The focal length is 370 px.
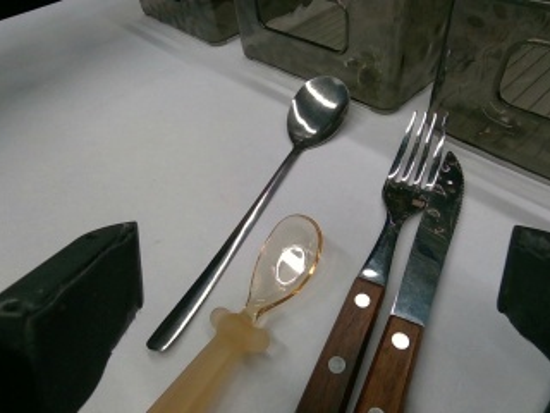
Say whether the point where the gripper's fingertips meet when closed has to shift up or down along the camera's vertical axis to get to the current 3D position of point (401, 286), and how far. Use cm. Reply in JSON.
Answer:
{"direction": "down", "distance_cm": 2.6}

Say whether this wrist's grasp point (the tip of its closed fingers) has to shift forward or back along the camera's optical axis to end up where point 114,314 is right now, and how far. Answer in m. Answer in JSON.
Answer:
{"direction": "back", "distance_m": 0.035}

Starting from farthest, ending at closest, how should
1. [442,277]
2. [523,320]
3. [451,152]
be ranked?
[451,152], [442,277], [523,320]

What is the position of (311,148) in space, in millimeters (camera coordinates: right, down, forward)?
(22, -34, 220)

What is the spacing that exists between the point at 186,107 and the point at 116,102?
6.3cm

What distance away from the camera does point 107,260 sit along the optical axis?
0.243ft

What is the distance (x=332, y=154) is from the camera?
0.215 meters

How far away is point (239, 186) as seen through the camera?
20.7 centimetres

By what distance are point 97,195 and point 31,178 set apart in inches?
2.24

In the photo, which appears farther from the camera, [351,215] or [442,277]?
[351,215]

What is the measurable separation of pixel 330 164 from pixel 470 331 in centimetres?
10.9

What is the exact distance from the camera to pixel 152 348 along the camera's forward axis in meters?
0.150

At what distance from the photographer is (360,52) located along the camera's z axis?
0.218 metres

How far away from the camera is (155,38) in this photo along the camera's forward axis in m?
0.366

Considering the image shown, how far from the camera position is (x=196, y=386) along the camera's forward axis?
0.129 metres

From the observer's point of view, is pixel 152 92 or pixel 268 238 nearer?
pixel 268 238

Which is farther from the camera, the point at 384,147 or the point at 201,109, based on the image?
the point at 201,109

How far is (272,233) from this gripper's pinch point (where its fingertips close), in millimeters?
67

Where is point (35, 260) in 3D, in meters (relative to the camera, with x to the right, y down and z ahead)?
(-0.122, 0.028, 0.191)

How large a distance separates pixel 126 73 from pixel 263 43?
128 millimetres

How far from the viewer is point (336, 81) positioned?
22.5 cm

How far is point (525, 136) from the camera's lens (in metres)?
0.174

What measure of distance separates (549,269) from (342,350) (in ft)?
0.255

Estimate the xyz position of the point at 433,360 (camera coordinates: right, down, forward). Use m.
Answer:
(0.058, 0.056, 0.134)

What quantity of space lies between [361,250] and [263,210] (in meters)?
0.054

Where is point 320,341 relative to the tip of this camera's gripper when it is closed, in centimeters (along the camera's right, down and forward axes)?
(0.7, 4.6, 3.2)

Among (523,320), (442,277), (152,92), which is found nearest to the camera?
(523,320)
